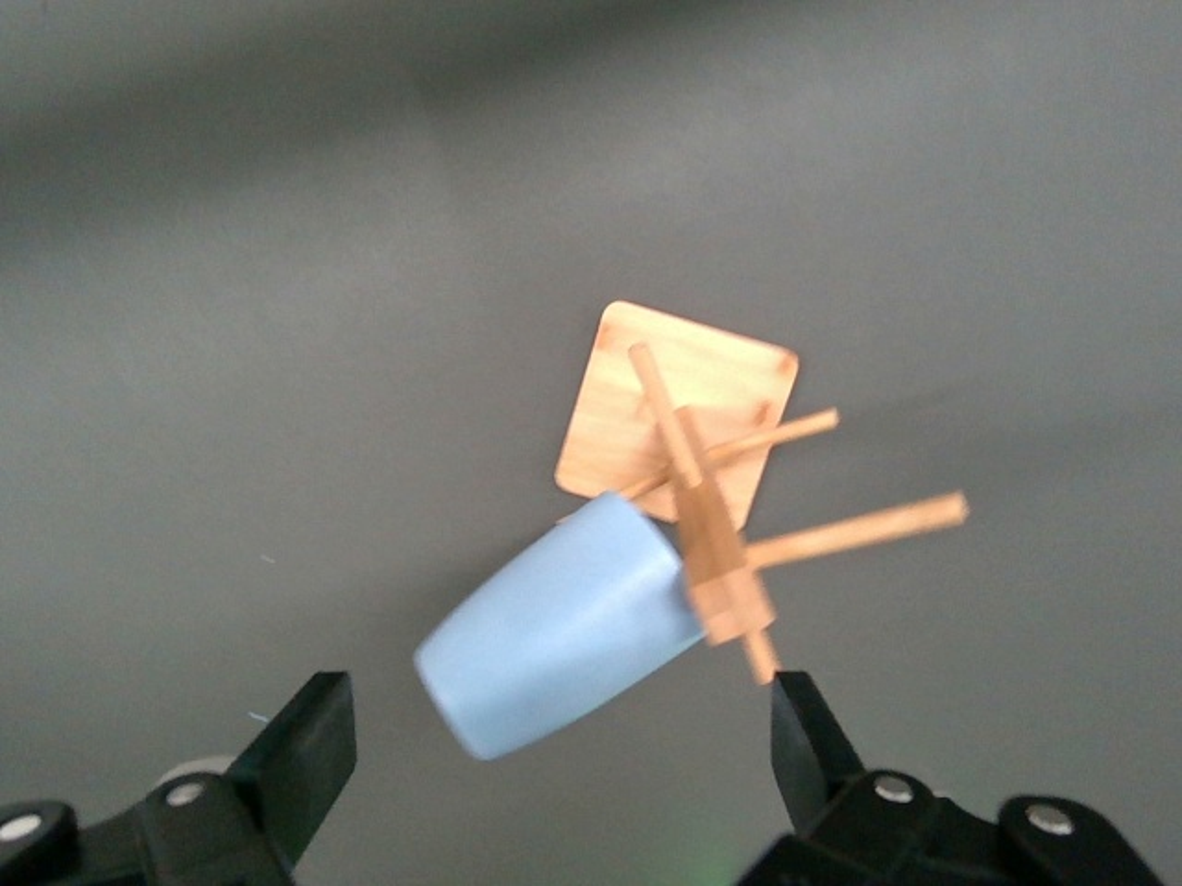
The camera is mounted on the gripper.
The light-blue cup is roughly 6.9 centimetres across.
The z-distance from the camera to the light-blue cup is 27.8 centimetres.
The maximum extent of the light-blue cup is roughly 10.8 centimetres.
